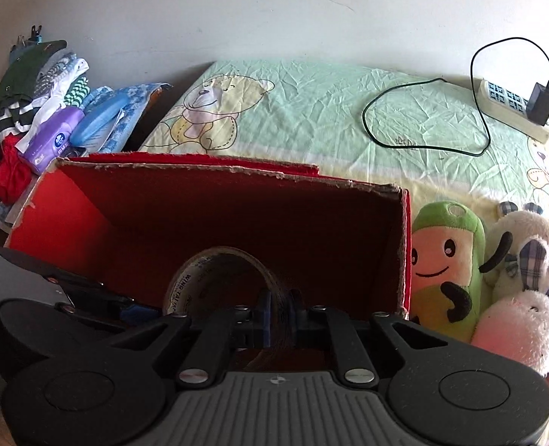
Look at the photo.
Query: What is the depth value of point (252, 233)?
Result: approximately 22.6 cm
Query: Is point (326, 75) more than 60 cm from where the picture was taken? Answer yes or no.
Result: no
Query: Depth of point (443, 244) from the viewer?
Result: approximately 19.0 cm
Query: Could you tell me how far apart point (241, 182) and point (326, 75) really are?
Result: approximately 38.6 cm
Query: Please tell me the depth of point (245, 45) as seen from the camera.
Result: approximately 49.7 cm
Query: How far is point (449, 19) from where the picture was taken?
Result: approximately 32.1 cm
